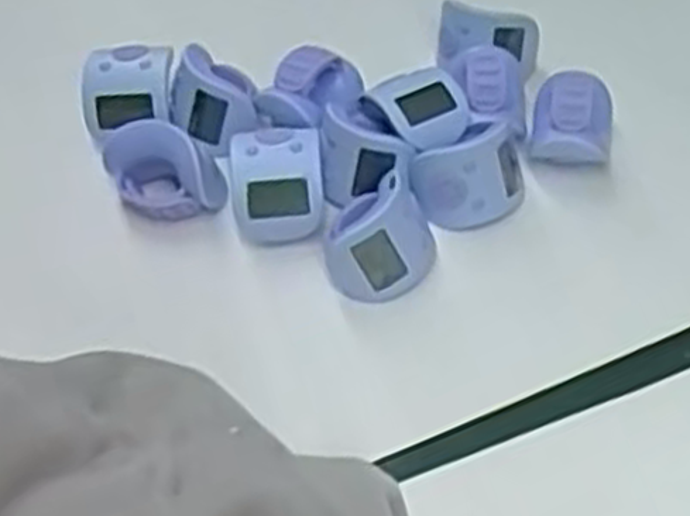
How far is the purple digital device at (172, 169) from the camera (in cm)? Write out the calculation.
Endpoints: (105, 169), (219, 170)
True span ~ 4.0 cm
Span in the image = sqrt((219 - 105)**2 + (170 - 169)**2) = 114 px
Focal length ~ 1080 px
Depth = focal length * true span / span in the image = 1080 * 4.0 / 114 = 37.9 cm
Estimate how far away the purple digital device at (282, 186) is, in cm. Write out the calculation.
Endpoints: (276, 128), (276, 244)
True span ~ 4.0 cm
Span in the image = 244 - 128 = 116 px
Depth = focal length * true span / span in the image = 1080 * 4.0 / 116 = 37.2 cm
